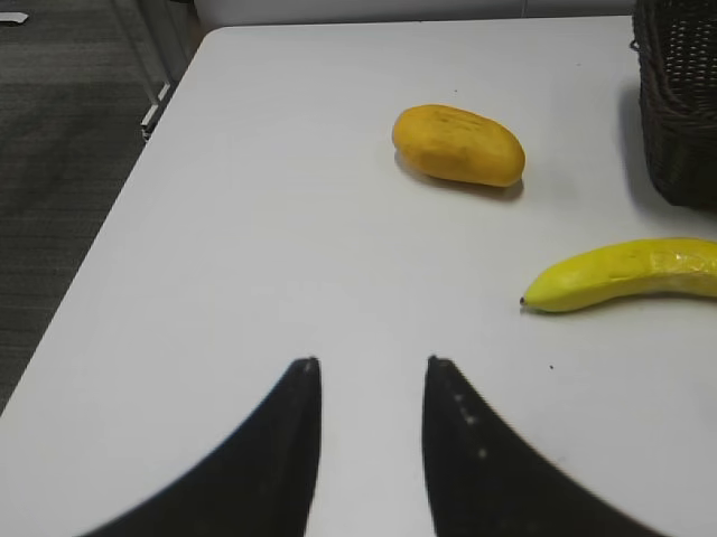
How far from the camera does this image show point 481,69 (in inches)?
21.19

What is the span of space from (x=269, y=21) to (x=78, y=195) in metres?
1.097

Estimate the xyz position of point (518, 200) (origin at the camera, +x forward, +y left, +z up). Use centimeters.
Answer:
(43.3, -12.5, 3.9)

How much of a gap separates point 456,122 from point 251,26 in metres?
0.318

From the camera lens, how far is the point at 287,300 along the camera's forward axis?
0.387 metres

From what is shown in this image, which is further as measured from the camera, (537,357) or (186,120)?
(186,120)

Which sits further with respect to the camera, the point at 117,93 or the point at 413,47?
the point at 117,93

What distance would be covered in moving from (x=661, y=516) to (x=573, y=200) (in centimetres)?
22.5

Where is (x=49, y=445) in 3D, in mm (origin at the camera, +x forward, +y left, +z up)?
(334, 186, -118)

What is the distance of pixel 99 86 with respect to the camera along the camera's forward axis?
5.902 feet

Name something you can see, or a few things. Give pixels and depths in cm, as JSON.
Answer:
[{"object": "basket", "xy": [678, 101], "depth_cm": 35.6}, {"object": "oval fruit", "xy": [458, 147], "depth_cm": 41.2}, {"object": "banana", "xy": [627, 272], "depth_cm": 34.8}]

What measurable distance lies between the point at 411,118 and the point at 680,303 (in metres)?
0.231

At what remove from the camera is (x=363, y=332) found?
0.367 m

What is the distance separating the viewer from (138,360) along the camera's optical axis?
365 millimetres

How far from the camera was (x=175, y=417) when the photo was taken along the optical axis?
33.9 centimetres

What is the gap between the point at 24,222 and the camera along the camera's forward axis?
57.05 inches

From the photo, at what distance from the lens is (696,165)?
0.376 meters

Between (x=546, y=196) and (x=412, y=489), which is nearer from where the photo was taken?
(x=412, y=489)
